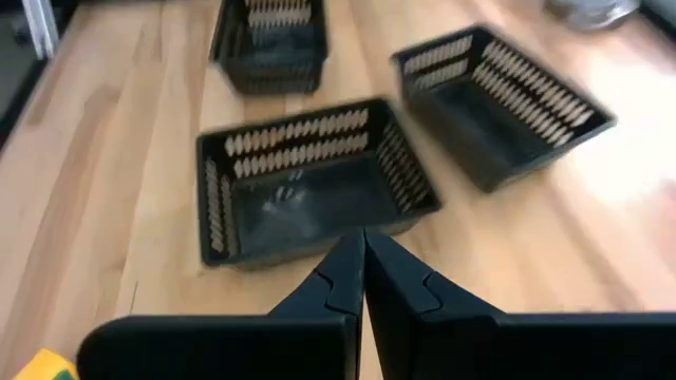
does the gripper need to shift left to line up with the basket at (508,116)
no
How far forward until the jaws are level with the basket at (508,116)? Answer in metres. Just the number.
0.245
